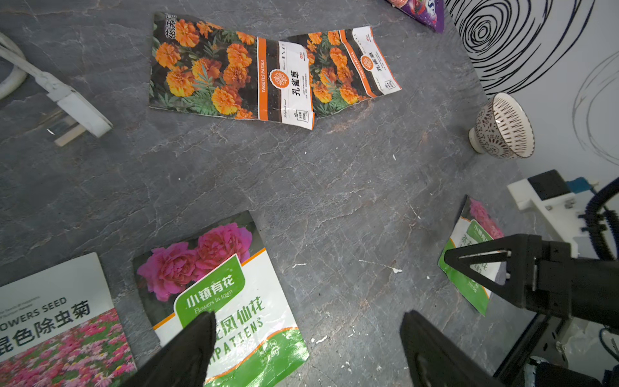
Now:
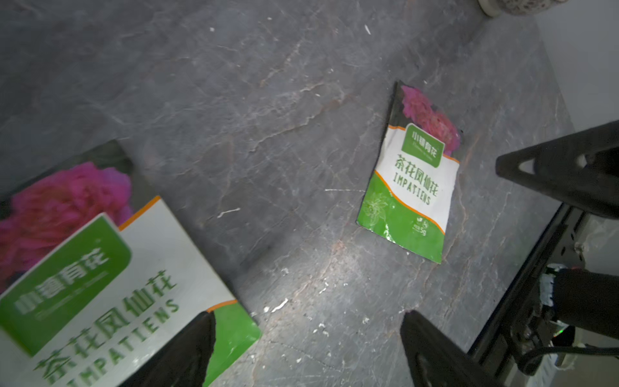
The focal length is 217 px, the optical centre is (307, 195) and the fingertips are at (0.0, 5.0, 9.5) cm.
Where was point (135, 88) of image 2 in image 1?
[262, 182]
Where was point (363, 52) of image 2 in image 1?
[390, 171]
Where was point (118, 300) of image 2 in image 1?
[234, 311]
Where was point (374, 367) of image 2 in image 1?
out of view
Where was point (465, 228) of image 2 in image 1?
[459, 309]
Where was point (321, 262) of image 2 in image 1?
[351, 313]
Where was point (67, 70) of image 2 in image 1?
[233, 169]
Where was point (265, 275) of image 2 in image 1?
[315, 314]
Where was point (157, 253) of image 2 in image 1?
[258, 284]
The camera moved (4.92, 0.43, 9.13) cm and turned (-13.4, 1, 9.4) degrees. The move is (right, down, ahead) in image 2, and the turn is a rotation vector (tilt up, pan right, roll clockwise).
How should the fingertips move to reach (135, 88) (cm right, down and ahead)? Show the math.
Same point in image 1: (262, 182)
Lens distortion: small
Without the rotation = (262, 182) rotated by (13.4, -1, -9.4) degrees = (250, 138)
Shift in x = 250 - 135 = 115 px
Pixels from centre = 250 - 307 = -57 px
Depth = (focal length * move right - pixels from centre * move ahead) / shift = (217 * 4.92 - (-57) * 9.13) / 115 = (1067.64 - (-520.41)) / 115 = 1588.05 / 115 = 13.8 cm
Right of the camera ≈ -11.0 cm
Down from the camera ≈ -6.4 cm
From the fingertips = (right, down, depth) - fingertips = (-11.0, -6.4, 13.8) - (0.0, 5.0, 9.5) = (-11.0, -11.4, 4.3) cm
Would closing now pinch that exact spot? no
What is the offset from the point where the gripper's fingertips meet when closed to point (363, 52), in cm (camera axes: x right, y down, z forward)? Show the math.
Same point in image 1: (390, 171)
Lens distortion: small, but non-square pixels can throw off triangulation
Depth by eye ≈ 20.7 cm
Right of the camera ≈ 5.3 cm
Down from the camera ≈ -12.9 cm
From the fingertips = (right, down, depth) - fingertips = (5.3, -12.9, 20.7) - (0.0, 5.0, 9.5) = (5.3, -17.9, 11.2) cm
Would closing now pinch that exact spot? no
